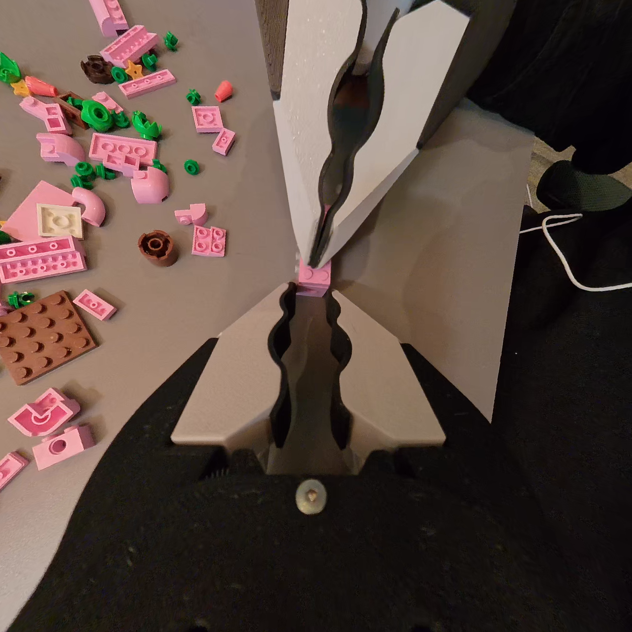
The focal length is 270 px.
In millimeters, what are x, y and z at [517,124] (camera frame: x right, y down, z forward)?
(176, -167, 232)

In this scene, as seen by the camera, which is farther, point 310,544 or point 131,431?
point 131,431

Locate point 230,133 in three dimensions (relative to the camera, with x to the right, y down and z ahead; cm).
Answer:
(-5.2, -11.2, 16.3)

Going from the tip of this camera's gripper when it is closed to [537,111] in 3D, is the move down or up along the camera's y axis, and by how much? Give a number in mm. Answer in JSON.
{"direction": "up", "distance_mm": 153}

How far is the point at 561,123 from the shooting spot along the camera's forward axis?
22.3 cm

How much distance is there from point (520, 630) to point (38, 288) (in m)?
0.19

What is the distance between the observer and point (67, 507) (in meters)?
0.11

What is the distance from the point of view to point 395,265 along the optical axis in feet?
0.57

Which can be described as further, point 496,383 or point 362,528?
point 496,383

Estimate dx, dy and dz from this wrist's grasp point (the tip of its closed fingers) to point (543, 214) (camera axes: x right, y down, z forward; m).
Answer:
(0.188, -0.070, 0.066)

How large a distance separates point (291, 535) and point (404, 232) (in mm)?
176

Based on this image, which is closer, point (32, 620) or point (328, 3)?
point (32, 620)

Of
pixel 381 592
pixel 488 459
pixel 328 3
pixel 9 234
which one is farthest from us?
pixel 9 234

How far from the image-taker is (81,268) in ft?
0.42

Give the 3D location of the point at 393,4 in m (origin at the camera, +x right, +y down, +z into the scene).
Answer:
(0.030, -0.121, 0.103)

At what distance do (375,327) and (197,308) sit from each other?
0.310ft

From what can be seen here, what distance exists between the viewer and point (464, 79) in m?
0.10

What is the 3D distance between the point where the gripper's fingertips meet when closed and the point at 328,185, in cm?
7.6

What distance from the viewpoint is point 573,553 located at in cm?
12.8

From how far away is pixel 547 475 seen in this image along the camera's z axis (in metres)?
0.14

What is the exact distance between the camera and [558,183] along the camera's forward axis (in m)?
0.31

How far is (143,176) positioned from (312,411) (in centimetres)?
15.5

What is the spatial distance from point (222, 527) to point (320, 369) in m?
0.10

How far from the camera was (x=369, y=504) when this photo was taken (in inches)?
1.94

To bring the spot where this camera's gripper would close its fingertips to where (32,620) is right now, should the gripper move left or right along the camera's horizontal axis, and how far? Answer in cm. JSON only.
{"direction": "left", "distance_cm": 4.3}

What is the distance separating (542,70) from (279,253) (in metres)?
0.23

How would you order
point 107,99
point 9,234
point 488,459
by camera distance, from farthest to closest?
1. point 107,99
2. point 9,234
3. point 488,459
